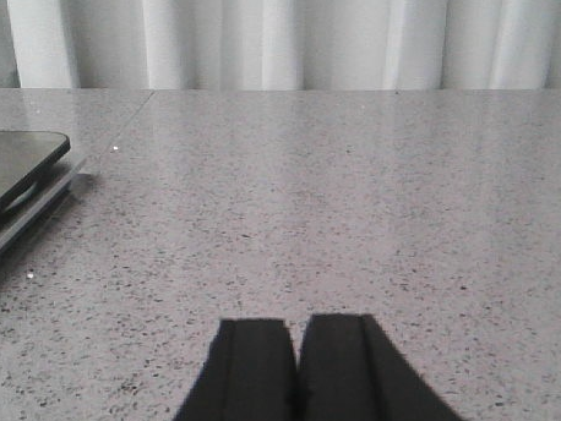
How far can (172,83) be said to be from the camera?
683mm

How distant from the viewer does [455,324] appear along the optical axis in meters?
0.28

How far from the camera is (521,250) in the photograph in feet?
1.11

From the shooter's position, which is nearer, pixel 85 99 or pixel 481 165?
pixel 481 165

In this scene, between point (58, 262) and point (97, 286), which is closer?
point (97, 286)

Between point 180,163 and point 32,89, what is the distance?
0.30 metres

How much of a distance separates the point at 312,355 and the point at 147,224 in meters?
0.28

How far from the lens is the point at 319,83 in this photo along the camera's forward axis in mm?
700

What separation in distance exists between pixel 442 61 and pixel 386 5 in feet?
0.31

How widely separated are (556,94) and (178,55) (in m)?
0.41

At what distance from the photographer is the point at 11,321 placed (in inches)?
10.99

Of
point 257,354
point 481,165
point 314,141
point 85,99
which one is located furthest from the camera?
point 85,99

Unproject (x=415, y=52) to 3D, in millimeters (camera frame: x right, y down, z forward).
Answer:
(151, -177, 673)

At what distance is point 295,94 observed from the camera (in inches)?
25.82

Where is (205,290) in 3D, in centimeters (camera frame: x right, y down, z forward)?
(-3.8, 4.0, 30.2)

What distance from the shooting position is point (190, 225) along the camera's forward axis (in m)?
0.37

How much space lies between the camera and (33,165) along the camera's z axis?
35.8 cm

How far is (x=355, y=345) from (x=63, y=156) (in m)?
0.34

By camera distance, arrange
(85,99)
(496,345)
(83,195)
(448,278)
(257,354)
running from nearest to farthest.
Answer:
(257,354) → (496,345) → (448,278) → (83,195) → (85,99)

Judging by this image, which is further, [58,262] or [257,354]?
[58,262]

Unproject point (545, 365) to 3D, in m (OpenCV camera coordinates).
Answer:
(0.109, 0.064, 0.251)

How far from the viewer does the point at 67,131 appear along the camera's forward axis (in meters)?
0.53
